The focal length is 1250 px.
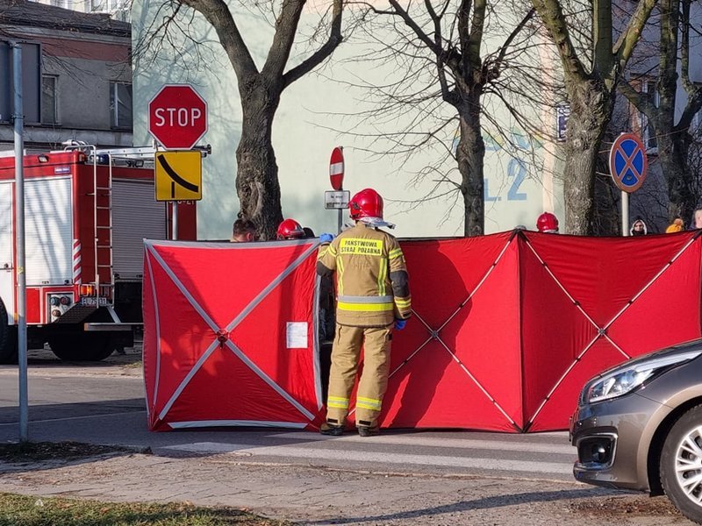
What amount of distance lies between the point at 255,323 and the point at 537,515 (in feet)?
15.1

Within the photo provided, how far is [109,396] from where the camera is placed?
14.3 meters

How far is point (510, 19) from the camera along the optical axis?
28078mm

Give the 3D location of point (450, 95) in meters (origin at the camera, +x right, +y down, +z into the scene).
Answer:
(1.56, -2.62, 19.61)

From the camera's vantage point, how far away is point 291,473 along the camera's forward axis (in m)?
8.34

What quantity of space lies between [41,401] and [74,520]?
733cm

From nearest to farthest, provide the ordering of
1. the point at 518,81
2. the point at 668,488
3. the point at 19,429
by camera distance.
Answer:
the point at 668,488
the point at 19,429
the point at 518,81

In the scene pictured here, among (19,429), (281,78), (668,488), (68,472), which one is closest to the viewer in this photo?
(668,488)

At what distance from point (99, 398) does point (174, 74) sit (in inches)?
876

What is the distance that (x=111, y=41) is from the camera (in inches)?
1559

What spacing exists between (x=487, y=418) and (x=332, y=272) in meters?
1.80

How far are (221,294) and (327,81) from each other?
2169 centimetres

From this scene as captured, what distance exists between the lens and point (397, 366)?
10797 millimetres

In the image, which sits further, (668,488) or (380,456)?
(380,456)

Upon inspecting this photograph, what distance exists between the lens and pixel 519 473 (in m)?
8.27

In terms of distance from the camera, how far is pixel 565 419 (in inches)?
416

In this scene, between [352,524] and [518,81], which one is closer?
[352,524]

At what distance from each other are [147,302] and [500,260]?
3186mm

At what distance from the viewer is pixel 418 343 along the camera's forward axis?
10797 mm

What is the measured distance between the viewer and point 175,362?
11.0 m

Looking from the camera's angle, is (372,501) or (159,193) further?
(159,193)

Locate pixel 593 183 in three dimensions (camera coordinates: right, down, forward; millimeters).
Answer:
(3098, -1014, 15953)

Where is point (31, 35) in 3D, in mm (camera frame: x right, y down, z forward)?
(-8927, -6356, 34875)
